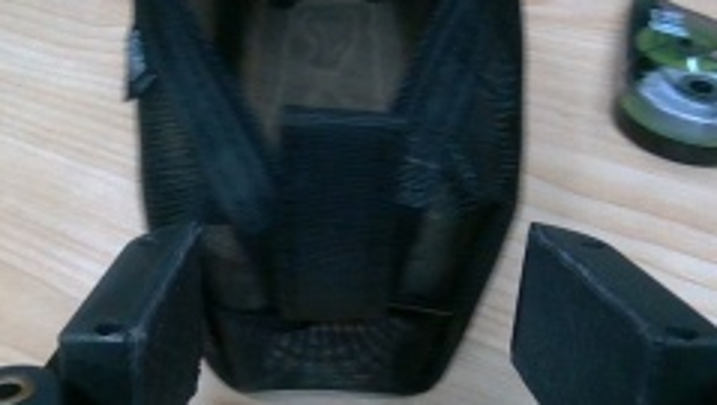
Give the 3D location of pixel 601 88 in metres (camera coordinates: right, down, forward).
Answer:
(0.086, -0.040, 0.246)

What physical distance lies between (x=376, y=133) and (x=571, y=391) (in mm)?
44

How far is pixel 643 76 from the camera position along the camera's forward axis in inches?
9.05

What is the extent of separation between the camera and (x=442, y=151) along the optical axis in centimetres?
12.0

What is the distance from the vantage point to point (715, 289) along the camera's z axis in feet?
0.59

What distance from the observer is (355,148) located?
96mm

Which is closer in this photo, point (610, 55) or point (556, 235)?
point (556, 235)

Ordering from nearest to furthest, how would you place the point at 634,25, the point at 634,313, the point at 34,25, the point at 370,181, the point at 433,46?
the point at 634,313, the point at 370,181, the point at 433,46, the point at 634,25, the point at 34,25

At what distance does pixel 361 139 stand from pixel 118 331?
4.4 cm

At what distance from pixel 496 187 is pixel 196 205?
0.06m

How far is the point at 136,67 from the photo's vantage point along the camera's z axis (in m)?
0.14

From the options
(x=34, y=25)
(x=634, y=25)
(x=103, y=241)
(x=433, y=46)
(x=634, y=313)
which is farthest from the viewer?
(x=34, y=25)

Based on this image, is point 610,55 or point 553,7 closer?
point 610,55

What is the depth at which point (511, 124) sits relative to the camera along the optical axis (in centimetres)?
13.5

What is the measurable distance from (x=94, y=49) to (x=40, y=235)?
0.10m

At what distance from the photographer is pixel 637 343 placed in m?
0.07

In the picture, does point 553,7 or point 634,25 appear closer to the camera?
point 634,25

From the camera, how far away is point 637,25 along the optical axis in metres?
0.25

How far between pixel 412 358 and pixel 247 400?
0.139 feet

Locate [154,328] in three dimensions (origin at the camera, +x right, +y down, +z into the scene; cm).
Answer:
(-2.3, 1.4, 7.1)

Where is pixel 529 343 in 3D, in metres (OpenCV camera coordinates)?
(0.026, 0.022, 0.102)

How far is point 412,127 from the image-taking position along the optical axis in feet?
0.40

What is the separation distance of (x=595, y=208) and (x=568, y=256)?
118 mm
